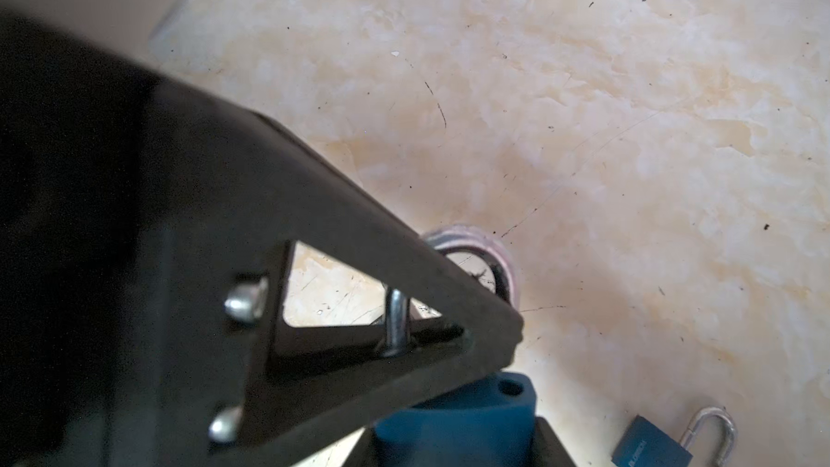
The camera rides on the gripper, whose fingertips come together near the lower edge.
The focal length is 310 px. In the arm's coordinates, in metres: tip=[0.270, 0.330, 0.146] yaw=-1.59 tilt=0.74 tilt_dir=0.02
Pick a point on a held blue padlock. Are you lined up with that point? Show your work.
Held blue padlock: at (459, 461)
Where the gripper would land, going straight down: (446, 443)
Offset right in the image ≈ 0.004 m
Offset up in the image ≈ -0.001 m
Image right, in the arm's axes = (cos(yaw), sin(yaw)) = (cos(-1.59), sin(-1.59)) = (-0.019, -1.000)
Image up, in the arm's axes = (-sin(yaw), cos(yaw)) = (1.000, -0.019)
Move = offset right * image right + offset up * image up = 0.004 * (-0.019, -1.000) + (-0.001) * (1.000, -0.019) = (-0.001, -0.004) m
Goal = tip + move = (0.270, 0.330) + (-0.001, -0.004) = (0.269, 0.326) m
Length of the move = sqrt((-0.001)^2 + (-0.004)^2) = 0.004 m
Lined up (within 0.02 m)? 0.004 < 0.02, so yes
